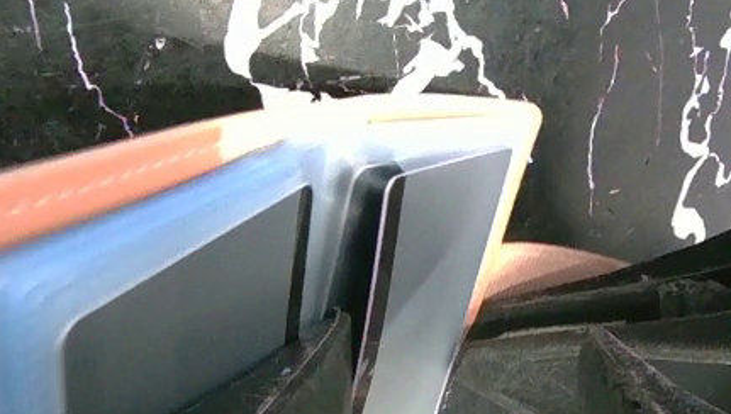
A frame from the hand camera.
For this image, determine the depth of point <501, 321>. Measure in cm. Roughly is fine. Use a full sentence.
The depth of point <501, 321> is 20 cm.

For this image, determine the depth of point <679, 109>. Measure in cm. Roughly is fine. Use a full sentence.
The depth of point <679, 109> is 22 cm.

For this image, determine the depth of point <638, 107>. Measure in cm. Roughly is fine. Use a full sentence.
The depth of point <638, 107> is 20 cm.

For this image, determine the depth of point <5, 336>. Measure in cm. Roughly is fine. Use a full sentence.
The depth of point <5, 336> is 9 cm.

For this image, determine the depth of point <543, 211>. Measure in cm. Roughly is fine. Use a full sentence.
The depth of point <543, 211> is 20 cm.

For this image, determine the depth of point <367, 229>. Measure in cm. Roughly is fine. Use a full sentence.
The depth of point <367, 229> is 15 cm.

